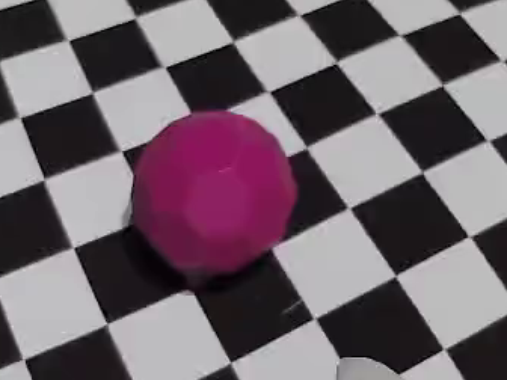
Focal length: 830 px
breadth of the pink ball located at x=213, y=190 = 3.4 cm
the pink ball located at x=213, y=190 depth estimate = 15.7 cm
